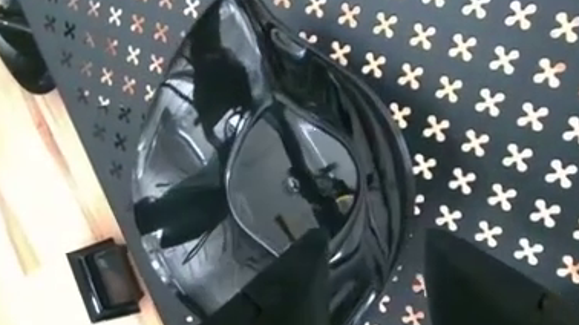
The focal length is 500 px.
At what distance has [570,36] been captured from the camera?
0.112 m

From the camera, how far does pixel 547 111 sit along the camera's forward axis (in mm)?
117

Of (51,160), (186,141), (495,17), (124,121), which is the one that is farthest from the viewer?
(51,160)

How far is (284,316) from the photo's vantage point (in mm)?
67

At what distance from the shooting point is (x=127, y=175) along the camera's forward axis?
0.194 metres

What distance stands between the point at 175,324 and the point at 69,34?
0.391 feet

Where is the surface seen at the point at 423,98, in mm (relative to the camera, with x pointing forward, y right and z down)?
(133, 37, -17)

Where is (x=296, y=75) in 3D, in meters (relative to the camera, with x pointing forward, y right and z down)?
(0.124, 0.002, -0.021)

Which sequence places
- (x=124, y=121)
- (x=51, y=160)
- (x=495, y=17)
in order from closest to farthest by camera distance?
(x=495, y=17)
(x=124, y=121)
(x=51, y=160)

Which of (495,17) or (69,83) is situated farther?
(69,83)

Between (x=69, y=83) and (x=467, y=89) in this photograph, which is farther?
(x=69, y=83)

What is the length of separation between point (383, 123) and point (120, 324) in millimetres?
377

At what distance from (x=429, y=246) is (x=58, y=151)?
402 mm

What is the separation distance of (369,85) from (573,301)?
7.9 cm

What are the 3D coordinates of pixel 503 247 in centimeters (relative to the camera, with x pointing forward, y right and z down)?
(12.8, 5.7, 2.3)

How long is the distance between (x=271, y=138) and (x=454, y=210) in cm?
5.4

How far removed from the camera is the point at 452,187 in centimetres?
13.3

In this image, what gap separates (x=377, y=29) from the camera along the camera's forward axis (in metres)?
0.137

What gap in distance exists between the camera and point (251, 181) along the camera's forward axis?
0.444 feet

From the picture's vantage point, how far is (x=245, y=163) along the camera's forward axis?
13.5 centimetres

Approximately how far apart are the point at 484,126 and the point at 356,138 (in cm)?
3.5

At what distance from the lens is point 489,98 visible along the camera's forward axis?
0.124m

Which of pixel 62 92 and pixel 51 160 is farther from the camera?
pixel 51 160
